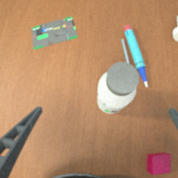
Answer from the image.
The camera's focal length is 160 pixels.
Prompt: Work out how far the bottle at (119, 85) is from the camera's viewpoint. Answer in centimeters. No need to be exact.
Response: 14 cm

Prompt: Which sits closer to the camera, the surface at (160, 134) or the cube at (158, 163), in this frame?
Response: the cube at (158, 163)

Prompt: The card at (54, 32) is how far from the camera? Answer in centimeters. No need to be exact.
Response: 29 cm

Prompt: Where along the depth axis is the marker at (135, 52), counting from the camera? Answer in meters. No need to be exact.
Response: 0.26 m

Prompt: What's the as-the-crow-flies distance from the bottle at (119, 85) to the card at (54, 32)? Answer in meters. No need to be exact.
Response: 0.20 m

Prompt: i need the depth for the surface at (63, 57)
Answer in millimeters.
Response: 273 mm

